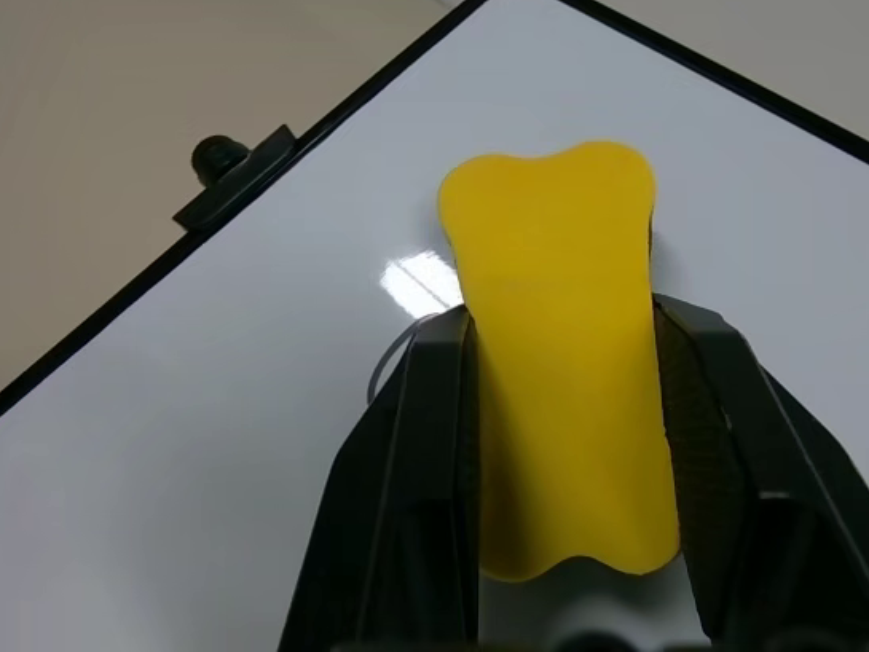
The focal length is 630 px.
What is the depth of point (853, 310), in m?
0.11
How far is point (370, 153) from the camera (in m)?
0.14
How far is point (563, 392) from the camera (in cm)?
9.3
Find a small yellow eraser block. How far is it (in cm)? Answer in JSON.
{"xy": [549, 233], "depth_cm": 10.2}
